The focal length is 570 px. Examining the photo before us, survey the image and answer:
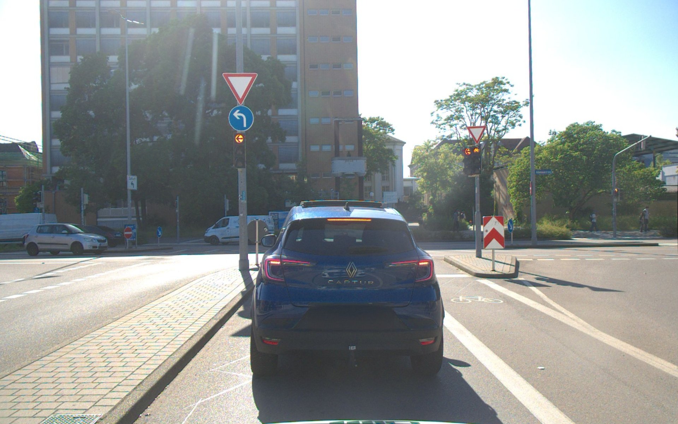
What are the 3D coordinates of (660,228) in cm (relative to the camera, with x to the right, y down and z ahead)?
(2123, 126, 3831)

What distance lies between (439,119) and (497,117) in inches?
319

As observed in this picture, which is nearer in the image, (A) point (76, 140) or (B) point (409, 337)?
(B) point (409, 337)

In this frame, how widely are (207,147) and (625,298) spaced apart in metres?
44.5

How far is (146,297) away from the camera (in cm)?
1023

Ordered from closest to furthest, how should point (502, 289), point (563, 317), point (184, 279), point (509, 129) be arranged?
1. point (563, 317)
2. point (502, 289)
3. point (184, 279)
4. point (509, 129)

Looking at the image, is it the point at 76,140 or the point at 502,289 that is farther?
the point at 76,140

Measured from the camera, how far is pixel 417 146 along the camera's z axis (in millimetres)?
78559

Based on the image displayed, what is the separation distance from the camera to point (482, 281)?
12.5 metres

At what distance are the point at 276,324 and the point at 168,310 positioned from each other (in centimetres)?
362

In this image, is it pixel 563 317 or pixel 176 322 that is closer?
pixel 176 322

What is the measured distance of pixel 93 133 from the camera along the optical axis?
49755 mm

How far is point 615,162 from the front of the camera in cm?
4085

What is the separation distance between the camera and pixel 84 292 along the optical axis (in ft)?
38.3

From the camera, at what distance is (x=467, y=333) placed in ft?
23.6

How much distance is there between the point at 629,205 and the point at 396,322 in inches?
2043

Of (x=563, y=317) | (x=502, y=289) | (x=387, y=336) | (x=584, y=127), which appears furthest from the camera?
(x=584, y=127)

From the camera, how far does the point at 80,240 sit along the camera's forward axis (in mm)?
26651

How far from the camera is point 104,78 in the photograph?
49890 mm

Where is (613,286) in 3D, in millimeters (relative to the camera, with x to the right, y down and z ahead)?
(5487, 1507, 11652)

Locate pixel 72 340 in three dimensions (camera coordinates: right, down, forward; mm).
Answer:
(-3239, 1496, 6787)

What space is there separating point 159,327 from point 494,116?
6172 cm

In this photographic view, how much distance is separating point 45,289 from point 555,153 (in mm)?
40507
